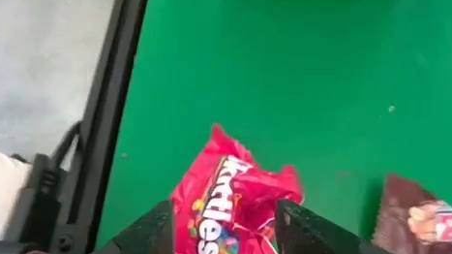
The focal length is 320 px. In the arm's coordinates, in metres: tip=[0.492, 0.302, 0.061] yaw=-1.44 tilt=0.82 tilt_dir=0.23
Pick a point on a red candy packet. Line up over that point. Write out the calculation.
Red candy packet: pixel (226, 222)
Spot straight below the gripper: (225, 237)
Gap right in the picture ≈ 0.001 m
Gap up in the picture ≈ 0.006 m
Picture right, in the arm's axes = (cos(yaw), sin(yaw)) = (cos(-1.44), sin(-1.44)) = (0.130, -0.991)
Picture up, in the arm's axes = (-sin(yaw), cos(yaw)) = (0.991, 0.130)
Move = gap right × picture right + gap up × picture up = 0.001 × (0.130, -0.991) + 0.006 × (0.991, 0.130) = (0.006, 0.000) m
Target = tip + move = (0.492, 0.302) + (0.006, 0.000) = (0.498, 0.302) m
Length of the move = √(0.006² + 0.000²) = 0.006 m
Lined up to begin with (within 0.02 m)? 0.006 < 0.02, so yes
